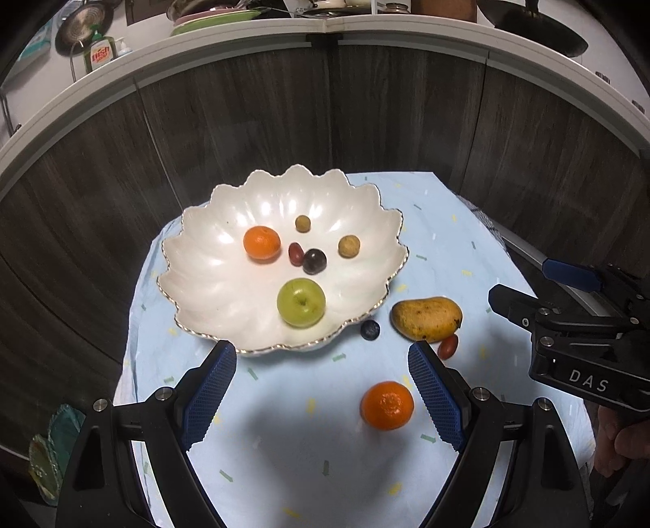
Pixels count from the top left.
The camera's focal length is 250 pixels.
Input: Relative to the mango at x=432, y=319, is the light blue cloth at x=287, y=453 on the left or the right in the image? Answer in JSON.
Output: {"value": "left"}
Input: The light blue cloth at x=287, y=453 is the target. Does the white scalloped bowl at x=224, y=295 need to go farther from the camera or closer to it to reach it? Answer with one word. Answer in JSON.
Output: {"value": "closer"}
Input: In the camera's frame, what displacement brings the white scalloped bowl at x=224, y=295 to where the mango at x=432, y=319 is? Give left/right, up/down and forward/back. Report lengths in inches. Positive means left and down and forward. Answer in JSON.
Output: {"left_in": -8.8, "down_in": 0.8, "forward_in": -2.3}
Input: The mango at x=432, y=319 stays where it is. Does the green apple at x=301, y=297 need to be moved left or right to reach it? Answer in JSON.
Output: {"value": "right"}
